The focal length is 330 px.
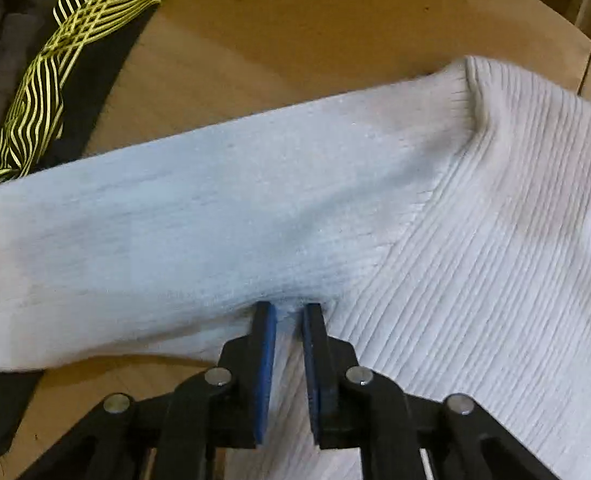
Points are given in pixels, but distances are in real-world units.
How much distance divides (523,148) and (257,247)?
145 millimetres

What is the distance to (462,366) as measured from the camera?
0.130m

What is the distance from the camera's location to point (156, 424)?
0.073 metres

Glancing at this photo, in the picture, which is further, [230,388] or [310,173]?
[310,173]

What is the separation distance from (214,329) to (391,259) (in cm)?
8.6

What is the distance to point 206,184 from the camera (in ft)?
0.494

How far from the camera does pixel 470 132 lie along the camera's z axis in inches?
5.64

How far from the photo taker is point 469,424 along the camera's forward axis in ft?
0.217

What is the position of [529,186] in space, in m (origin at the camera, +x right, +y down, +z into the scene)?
(0.119, -0.026, 0.137)

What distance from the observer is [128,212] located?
0.147 meters

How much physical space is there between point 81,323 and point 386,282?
149mm

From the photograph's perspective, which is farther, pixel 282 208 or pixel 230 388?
pixel 282 208

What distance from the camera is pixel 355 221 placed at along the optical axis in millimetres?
143

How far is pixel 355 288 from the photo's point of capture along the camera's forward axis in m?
0.142

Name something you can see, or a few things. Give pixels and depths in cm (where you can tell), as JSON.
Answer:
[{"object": "round wooden bench", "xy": [287, 1]}, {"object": "sweater", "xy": [476, 244], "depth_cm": 13.8}]

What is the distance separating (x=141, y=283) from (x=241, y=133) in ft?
0.279

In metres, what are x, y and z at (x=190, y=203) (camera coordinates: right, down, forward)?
(-0.049, -0.017, 0.149)
